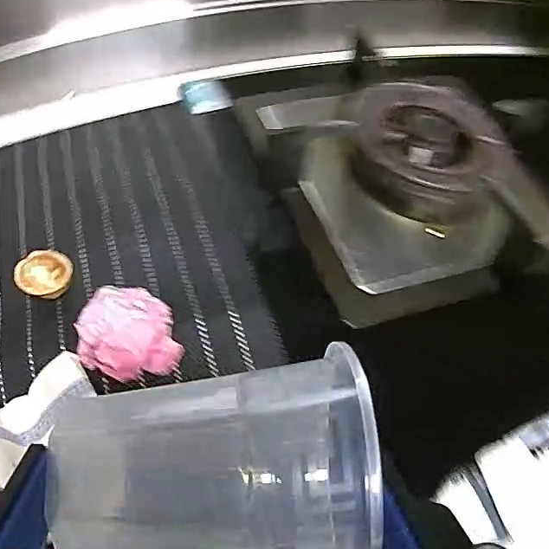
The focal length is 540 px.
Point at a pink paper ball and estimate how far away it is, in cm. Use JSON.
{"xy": [127, 332], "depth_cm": 26.8}
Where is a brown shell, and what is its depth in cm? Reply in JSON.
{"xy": [42, 275], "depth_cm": 32.1}
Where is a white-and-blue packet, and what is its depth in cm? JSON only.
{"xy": [17, 425], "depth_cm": 27.3}
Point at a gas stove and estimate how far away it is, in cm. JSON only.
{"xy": [417, 184], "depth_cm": 30.7}
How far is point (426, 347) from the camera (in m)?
0.287
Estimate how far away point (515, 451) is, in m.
0.250
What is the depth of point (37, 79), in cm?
41.7
